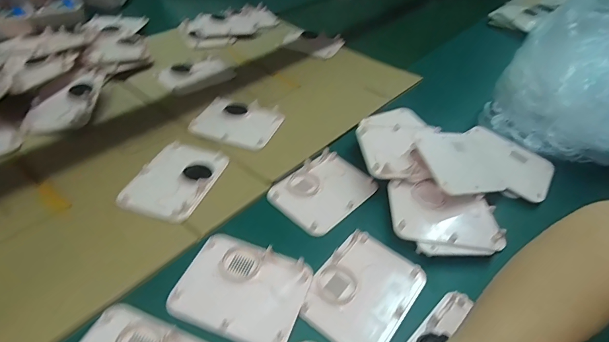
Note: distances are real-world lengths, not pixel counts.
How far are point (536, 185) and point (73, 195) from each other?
2.024 ft

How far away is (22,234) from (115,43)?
0.431 m

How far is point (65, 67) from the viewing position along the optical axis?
1.985ft

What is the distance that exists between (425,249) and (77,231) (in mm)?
420

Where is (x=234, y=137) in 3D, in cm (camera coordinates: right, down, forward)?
(-10.5, -5.0, 56.0)

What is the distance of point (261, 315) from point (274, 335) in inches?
0.91

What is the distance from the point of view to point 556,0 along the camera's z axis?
98.7 cm

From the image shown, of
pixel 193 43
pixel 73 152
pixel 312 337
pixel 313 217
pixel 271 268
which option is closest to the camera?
pixel 312 337

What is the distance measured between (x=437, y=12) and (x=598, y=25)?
0.941 metres

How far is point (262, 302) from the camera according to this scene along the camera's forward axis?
377 millimetres

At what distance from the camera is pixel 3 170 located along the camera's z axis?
1.589ft

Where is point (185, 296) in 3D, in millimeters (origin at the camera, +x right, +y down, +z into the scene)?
(-117, 124, 373)

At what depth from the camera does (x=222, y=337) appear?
1.146 feet

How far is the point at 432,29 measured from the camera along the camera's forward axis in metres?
1.466

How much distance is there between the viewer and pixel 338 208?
477 millimetres

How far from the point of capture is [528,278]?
0.270 m

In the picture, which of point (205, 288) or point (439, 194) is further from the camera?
point (439, 194)

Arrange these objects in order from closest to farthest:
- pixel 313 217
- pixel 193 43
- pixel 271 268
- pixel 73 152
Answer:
pixel 271 268
pixel 313 217
pixel 73 152
pixel 193 43

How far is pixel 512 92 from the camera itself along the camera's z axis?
0.612m

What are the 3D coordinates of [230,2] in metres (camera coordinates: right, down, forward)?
(-0.260, -0.589, 1.320)

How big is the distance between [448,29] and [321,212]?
4.282ft

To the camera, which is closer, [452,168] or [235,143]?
[452,168]

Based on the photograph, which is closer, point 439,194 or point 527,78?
point 439,194
